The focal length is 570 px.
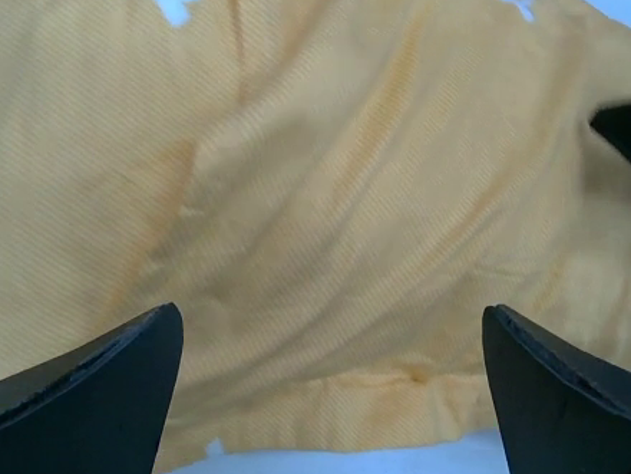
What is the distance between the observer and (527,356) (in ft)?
0.36

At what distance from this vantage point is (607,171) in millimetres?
359

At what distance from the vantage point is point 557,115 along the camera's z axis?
0.33 meters

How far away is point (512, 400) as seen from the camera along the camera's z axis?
0.392ft

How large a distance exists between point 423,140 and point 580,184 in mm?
123

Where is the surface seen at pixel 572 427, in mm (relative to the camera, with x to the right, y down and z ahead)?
(41, 30, 86)

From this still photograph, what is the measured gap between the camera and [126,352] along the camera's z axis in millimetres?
116

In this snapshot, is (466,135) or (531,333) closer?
(531,333)

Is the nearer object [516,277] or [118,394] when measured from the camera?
[118,394]

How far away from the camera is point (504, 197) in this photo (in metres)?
0.32

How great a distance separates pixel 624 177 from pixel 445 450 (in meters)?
0.27

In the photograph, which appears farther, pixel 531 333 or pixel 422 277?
pixel 422 277

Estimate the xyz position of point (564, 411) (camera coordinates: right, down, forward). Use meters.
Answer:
(0.041, 0.029, 0.090)

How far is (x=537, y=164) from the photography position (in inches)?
12.82

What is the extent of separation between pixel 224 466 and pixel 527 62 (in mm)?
329

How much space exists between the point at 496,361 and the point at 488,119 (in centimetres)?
21.6

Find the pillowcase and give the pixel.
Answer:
(370, 158)

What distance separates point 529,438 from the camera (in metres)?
0.11
